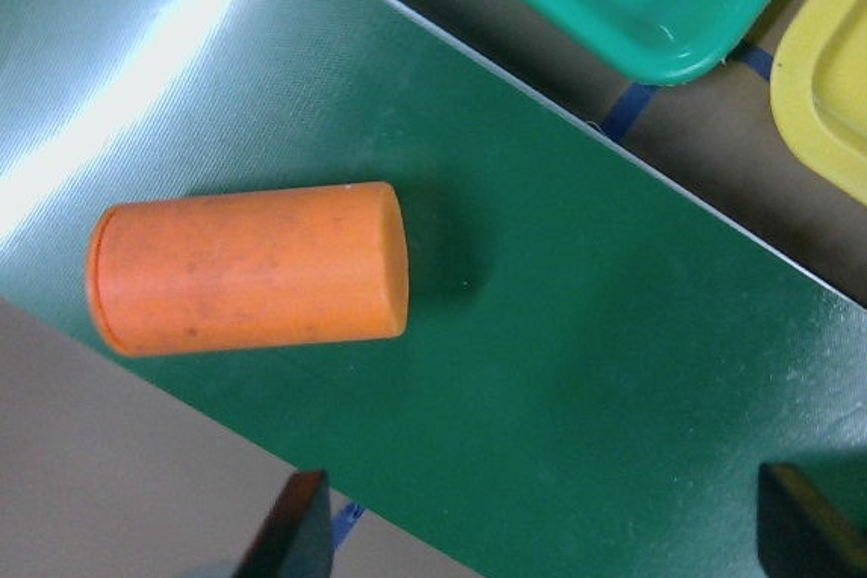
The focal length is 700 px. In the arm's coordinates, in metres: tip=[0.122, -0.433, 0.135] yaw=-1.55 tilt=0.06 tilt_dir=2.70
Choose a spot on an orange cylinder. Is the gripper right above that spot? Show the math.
Orange cylinder: at (280, 267)
Spot straight below the gripper: (529, 371)
Gap right in the picture ~ -0.064 m
Gap up in the picture ~ 0.045 m
Picture right, in the arm's axes = (cos(yaw), sin(yaw)) = (cos(-1.55), sin(-1.55)) = (0.021, -1.000)
Picture up, in the arm's axes = (-sin(yaw), cos(yaw)) = (1.000, 0.021)
Move = gap right * picture right + gap up * picture up = -0.064 * (0.021, -1.000) + 0.045 * (1.000, 0.021) = (0.044, 0.065) m
Goal = tip + move = (0.122, -0.433) + (0.044, 0.065) = (0.166, -0.368) m
Length of the move = sqrt(0.044**2 + 0.065**2) = 0.078 m
Lined up (within 0.02 m)? 0.078 >= 0.02, so no
